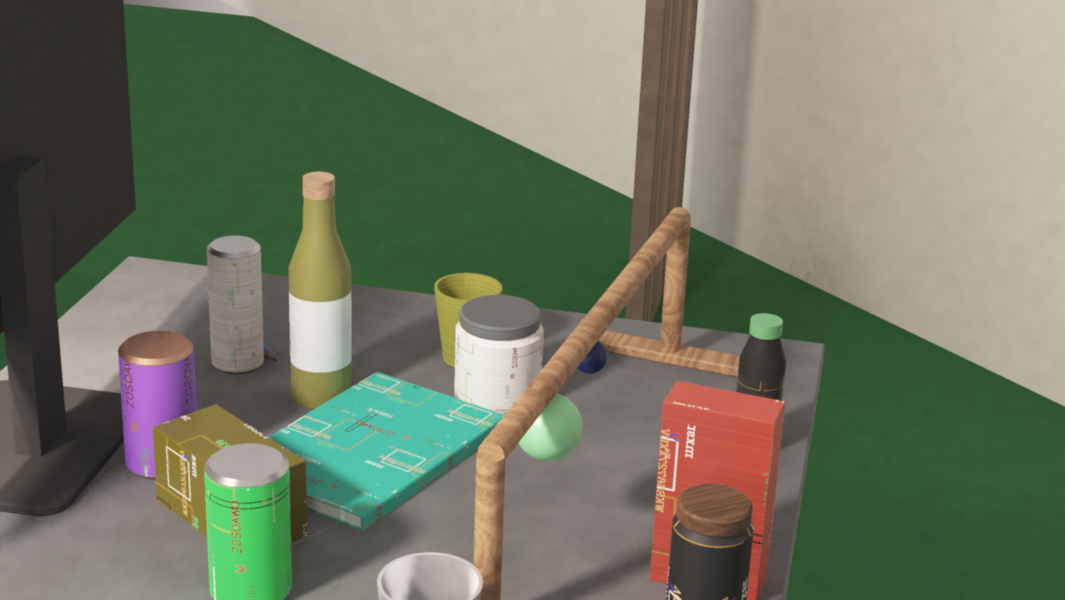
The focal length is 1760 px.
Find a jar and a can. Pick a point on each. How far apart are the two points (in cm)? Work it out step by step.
Jar: pixel (497, 350), depth ≈ 169.5 cm
Can: pixel (235, 304), depth ≈ 175.6 cm
Offset in the image plane ≈ 26.6 cm
Depth offset = 175.6 - 169.5 = 6.1 cm
Distance = sqrt(offset in the image plane^2 + depth offset^2) = sqrt(26.6^2 + 6.1^2) = 27.3 cm
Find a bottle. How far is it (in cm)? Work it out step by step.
Pixel: (319, 301)
Opposite edges: (317, 172), (322, 404)
Size in pixels = sqrt((322 - 317)^2 + (404 - 172)^2) = 232 px
True size ≈ 23.3 cm
Distance from the camera = focal length * true size / size in pixels = 1760 * 23.3 / 232 = 176.8 cm
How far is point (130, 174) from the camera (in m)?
1.81
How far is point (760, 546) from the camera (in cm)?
142.9
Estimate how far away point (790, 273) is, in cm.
423.8
